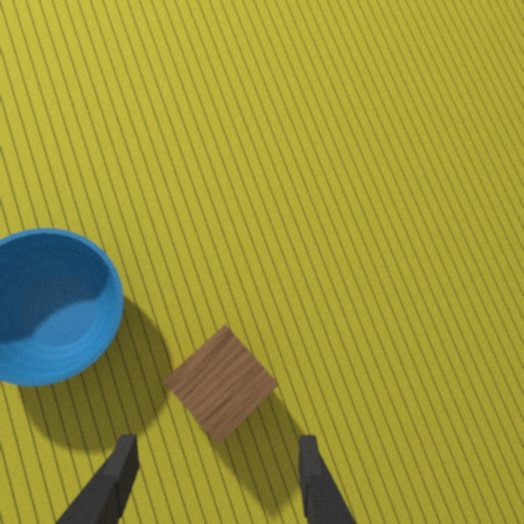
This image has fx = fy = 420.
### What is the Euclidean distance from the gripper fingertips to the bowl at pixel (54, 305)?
About 15.2 cm from the bowl.

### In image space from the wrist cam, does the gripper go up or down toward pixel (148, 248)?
Looks like up.

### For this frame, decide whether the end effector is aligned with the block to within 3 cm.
yes

